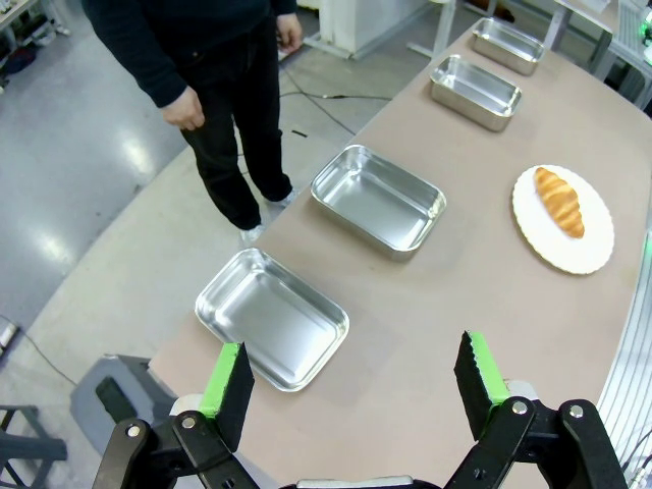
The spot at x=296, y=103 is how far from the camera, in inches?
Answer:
Its depth is about 76.7 in.
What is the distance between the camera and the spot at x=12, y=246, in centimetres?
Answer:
It's 163.6 cm away.
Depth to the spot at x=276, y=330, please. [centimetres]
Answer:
50.7 cm, roughly.
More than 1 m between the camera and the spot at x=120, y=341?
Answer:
yes
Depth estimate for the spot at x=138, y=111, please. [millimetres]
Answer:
About 2010 mm.
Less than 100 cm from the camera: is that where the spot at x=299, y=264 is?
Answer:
yes
